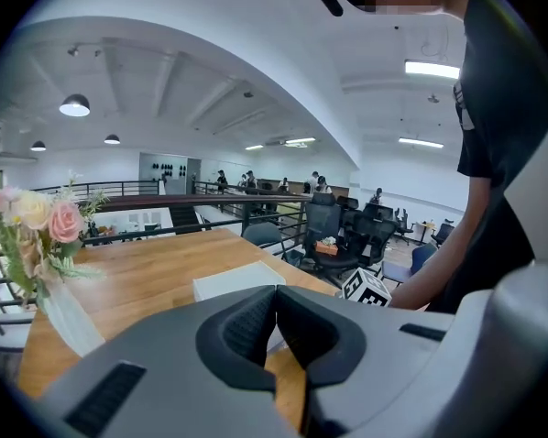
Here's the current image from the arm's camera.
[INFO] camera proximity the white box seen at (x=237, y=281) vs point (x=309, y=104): The white box seen at (x=237, y=281)
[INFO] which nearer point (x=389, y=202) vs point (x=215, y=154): Point (x=389, y=202)
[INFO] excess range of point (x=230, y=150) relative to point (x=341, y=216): 4.0 metres
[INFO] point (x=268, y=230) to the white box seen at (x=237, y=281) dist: 0.9 metres
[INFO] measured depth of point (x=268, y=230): 1.2 metres
